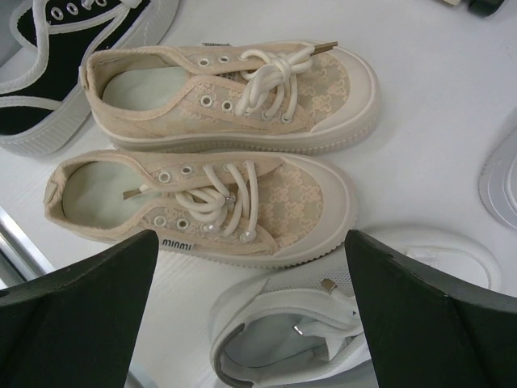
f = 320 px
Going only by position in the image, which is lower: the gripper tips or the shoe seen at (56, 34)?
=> The gripper tips
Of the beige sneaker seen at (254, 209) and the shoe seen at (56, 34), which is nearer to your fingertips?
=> The beige sneaker
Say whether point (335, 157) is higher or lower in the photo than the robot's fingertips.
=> Higher
